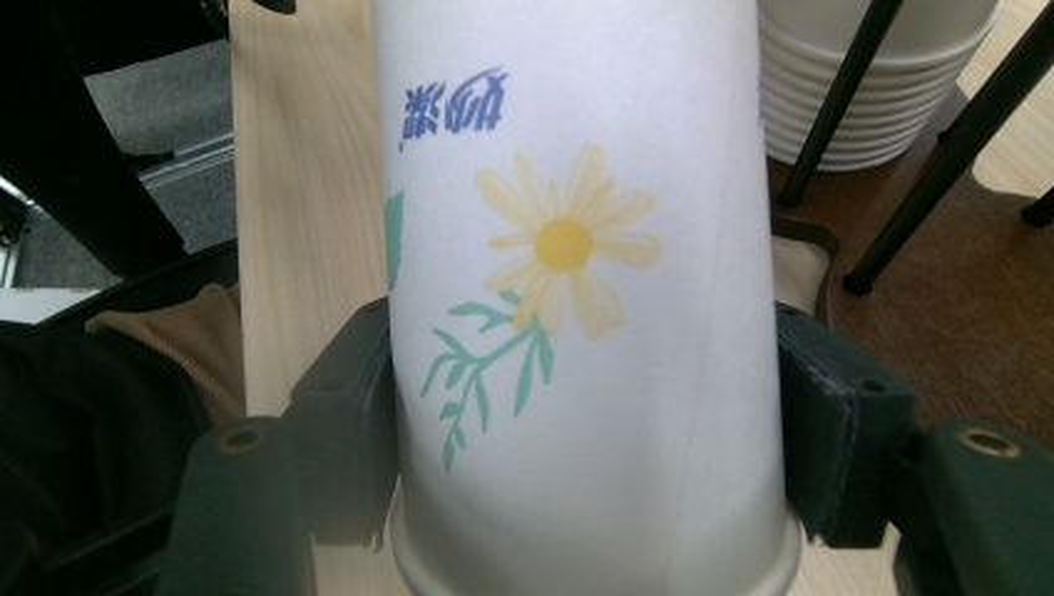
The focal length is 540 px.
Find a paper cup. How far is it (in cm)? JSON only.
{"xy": [575, 207], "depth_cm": 5.2}
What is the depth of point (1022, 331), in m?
0.156
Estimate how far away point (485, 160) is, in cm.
5.3
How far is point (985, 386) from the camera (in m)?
0.150
